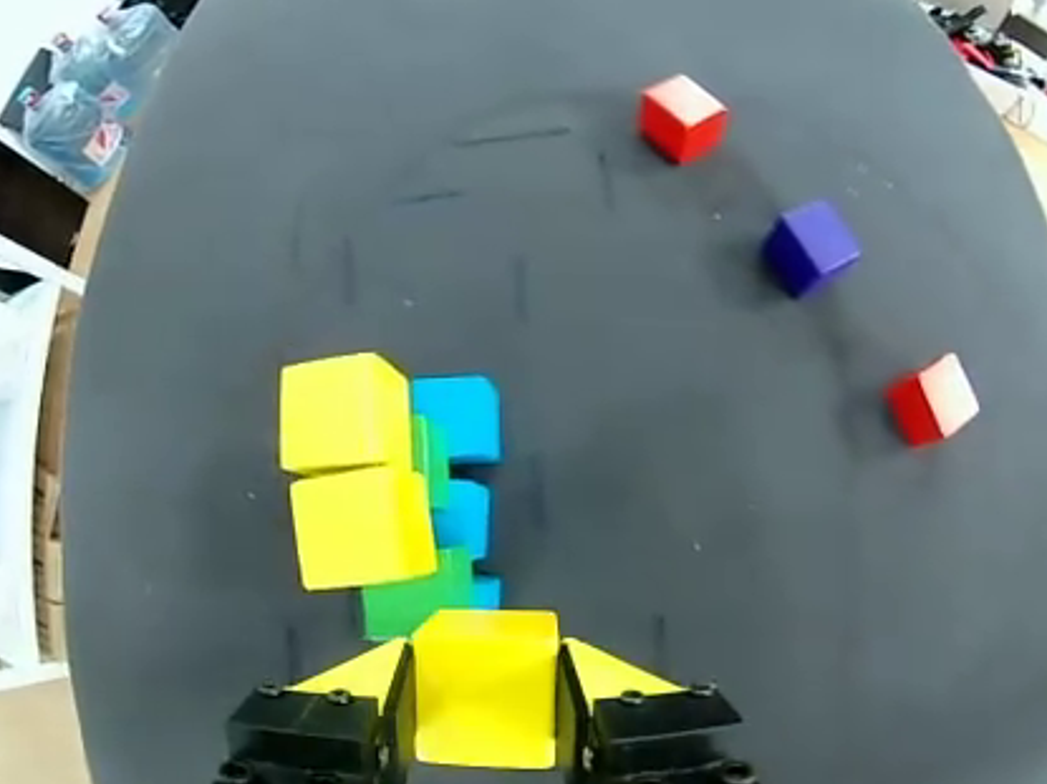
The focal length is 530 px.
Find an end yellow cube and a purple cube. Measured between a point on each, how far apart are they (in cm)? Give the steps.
End yellow cube: at (344, 407), depth ≈ 14.1 cm
Purple cube: at (808, 245), depth ≈ 18.1 cm
Offset across the image ≈ 18.8 cm
Depth offset = 18.1 - 14.1 = 4.0 cm
Straight-line distance = √(offset across the image² + depth offset²) = √(18.8² + 4.0²) = 19.2 cm
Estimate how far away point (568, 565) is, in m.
0.210
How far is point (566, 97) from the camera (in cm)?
24.3
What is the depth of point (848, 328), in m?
0.202
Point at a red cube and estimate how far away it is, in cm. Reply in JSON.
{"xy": [679, 117], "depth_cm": 19.8}
